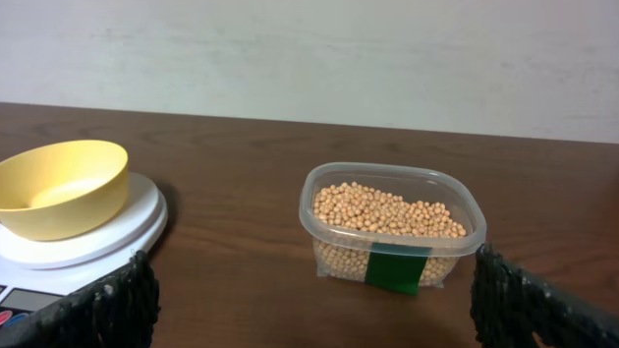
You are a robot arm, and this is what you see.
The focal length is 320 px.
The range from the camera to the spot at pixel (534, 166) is 20 inches.
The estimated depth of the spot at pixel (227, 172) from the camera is 18 inches.
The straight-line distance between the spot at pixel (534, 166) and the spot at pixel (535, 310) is 21 inches.
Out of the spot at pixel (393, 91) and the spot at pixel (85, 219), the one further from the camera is the spot at pixel (393, 91).
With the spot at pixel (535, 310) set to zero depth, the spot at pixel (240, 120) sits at 22 inches.
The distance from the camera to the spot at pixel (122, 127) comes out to 23 inches.
